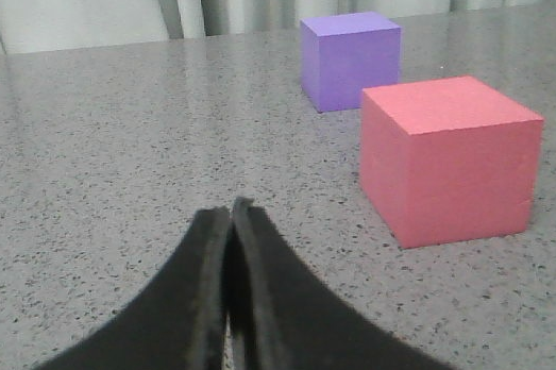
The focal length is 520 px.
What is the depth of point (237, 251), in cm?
10.2
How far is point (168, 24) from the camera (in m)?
0.64
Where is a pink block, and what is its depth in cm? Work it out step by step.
Pixel: (451, 149)
Endpoints: (360, 171), (540, 149)
Apparent size = √((540 - 360)² + (171 - 149)²) = 181 px
Real size ≈ 8.5 cm
Depth = focal length · real size / apparent size = 520 · 8.5 / 181 = 24.4 cm
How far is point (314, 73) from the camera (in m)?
0.40
